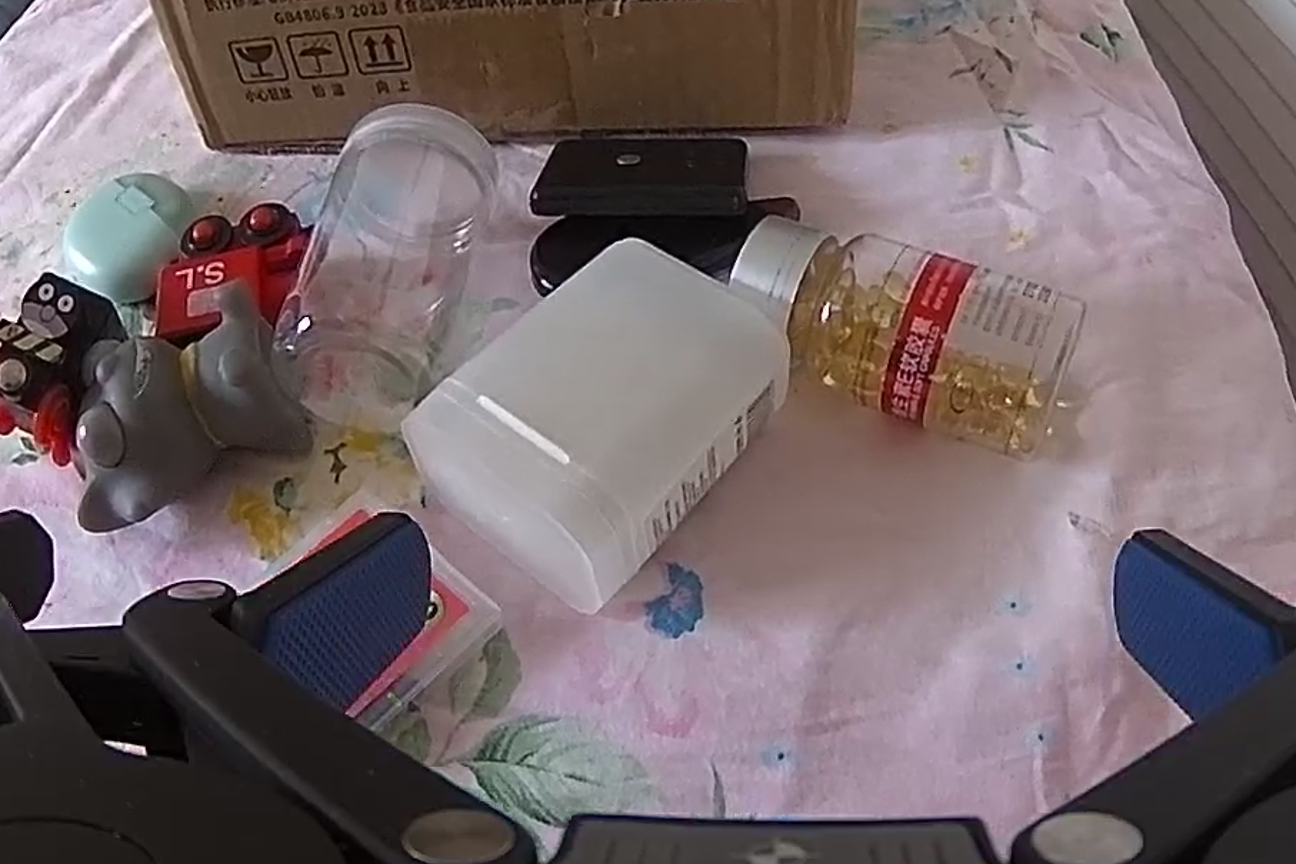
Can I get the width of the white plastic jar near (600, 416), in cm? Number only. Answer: 9
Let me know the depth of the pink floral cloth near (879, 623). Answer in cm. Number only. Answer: 26
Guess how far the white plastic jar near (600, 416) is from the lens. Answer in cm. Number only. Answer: 25
